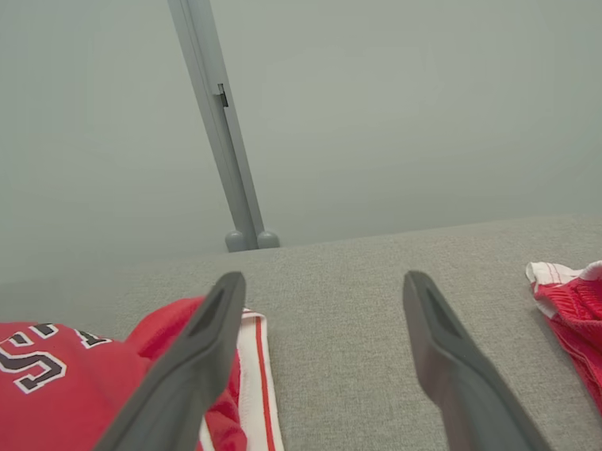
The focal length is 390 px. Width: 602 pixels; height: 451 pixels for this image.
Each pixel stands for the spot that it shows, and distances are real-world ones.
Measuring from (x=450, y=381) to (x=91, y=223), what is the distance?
831mm

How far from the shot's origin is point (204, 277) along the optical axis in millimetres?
390

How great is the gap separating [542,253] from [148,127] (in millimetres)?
616

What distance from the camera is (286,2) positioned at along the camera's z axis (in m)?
0.573

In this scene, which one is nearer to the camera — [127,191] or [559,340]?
[559,340]

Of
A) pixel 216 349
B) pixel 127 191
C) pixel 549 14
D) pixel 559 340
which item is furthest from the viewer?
pixel 127 191

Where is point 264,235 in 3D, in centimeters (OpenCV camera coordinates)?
(-7.0, 1.8, 74.9)

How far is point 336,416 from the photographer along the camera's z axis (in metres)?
0.213

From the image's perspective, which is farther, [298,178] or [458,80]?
[298,178]

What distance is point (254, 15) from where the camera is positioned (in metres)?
0.584

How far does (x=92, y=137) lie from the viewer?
0.698m

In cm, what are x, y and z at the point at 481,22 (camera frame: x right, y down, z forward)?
(25.9, -29.2, 56.3)

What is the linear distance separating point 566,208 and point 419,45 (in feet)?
1.287

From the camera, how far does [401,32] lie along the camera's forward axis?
1.896 feet

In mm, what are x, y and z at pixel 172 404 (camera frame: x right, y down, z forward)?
(-22, 31, 67)

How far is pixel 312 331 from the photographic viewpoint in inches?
11.10

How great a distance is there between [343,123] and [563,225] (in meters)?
0.367

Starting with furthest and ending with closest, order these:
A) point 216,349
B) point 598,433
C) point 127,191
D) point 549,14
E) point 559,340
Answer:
point 127,191 > point 549,14 > point 559,340 > point 598,433 > point 216,349

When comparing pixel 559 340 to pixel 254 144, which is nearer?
pixel 559 340

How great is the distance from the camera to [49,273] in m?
0.842

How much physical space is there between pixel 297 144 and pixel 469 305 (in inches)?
17.76

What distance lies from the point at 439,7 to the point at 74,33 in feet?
1.796

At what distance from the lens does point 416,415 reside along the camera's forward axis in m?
0.207
